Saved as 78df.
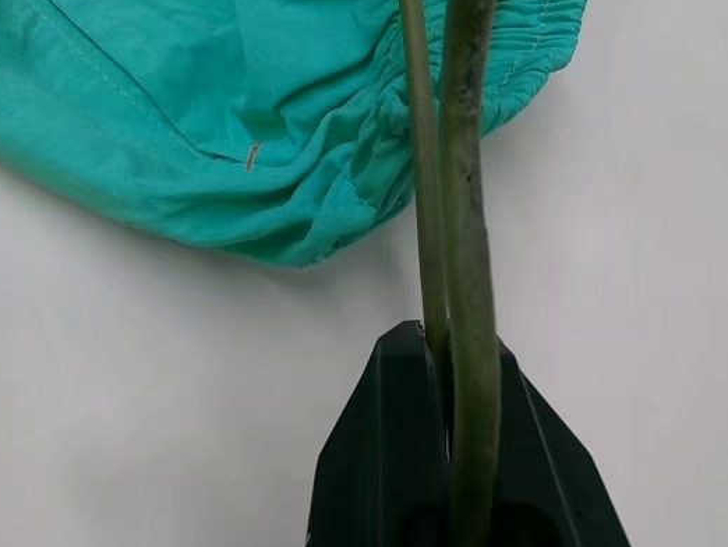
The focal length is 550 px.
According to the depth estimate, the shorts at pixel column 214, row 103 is 5.0 inches from the camera.
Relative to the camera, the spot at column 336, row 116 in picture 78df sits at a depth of 4.6 inches.
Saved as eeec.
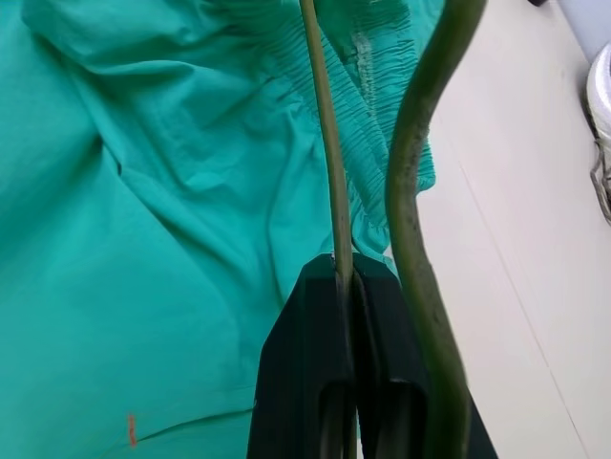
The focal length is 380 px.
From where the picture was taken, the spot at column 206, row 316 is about 5.8 inches away.
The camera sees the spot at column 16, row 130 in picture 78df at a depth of 4.8 inches.
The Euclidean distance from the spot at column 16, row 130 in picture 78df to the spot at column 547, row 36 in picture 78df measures 4.7 inches.
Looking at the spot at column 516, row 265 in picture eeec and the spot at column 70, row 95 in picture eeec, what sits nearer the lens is the spot at column 70, row 95 in picture eeec.
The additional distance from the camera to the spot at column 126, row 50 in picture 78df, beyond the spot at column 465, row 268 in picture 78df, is 2.6 inches.
